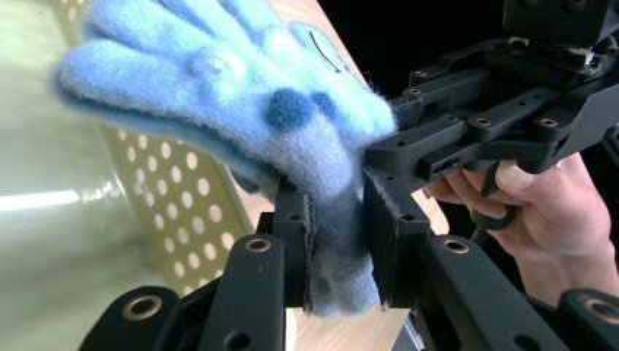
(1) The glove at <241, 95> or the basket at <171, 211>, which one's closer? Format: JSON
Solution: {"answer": "glove"}
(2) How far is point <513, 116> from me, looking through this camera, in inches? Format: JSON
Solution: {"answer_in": 4.8}
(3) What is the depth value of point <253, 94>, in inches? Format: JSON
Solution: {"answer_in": 3.3}
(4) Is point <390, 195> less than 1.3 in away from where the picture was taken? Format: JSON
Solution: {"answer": false}
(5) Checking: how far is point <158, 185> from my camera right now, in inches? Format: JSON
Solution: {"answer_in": 7.1}
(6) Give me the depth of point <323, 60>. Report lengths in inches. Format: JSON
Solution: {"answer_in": 4.1}
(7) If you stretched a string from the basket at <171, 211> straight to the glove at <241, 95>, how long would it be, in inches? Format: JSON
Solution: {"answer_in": 4.7}
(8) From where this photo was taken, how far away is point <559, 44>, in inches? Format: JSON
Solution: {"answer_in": 5.8}
